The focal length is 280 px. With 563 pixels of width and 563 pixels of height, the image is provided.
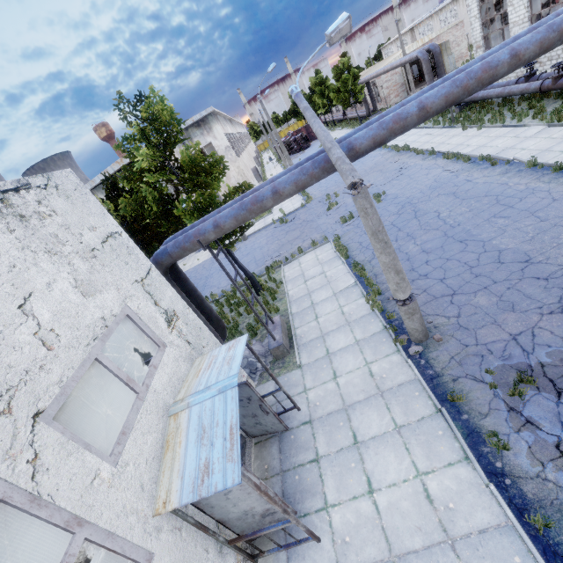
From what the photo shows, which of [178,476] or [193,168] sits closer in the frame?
[178,476]

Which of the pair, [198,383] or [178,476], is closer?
[178,476]

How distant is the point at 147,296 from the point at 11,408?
352 cm

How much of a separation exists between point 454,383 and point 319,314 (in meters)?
5.30

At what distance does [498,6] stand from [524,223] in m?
25.8

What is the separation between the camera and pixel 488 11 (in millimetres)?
22484

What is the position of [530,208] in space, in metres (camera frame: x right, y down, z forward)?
(8.84, -2.61, 10.01)

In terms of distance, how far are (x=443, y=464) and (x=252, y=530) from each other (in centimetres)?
407

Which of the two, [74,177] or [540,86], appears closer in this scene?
[74,177]

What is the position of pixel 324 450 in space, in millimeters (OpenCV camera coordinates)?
(1035, 4108, 6828)

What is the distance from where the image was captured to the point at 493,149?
14828 millimetres

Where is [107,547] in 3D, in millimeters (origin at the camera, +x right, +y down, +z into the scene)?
(-2234, 3421, 3619)

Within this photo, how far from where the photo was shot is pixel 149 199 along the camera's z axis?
1128 centimetres

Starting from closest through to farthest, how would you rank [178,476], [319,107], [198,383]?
[178,476] < [198,383] < [319,107]

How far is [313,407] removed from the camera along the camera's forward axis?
7.92 m

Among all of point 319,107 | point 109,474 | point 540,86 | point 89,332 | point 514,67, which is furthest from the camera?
point 319,107

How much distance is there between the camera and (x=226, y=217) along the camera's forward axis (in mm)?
7758

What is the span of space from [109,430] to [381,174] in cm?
2147

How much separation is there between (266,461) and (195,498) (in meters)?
3.66

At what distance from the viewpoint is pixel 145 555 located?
13.1ft

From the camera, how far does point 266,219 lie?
26.3m

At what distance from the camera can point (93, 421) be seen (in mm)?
9891

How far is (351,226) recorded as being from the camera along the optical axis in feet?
52.6
